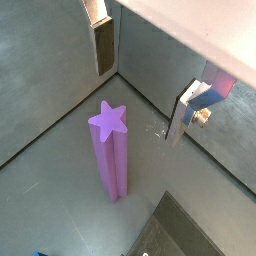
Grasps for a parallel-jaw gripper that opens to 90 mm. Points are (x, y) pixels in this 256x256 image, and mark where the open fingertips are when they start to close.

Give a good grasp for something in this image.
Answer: [[82, 143], [135, 135]]

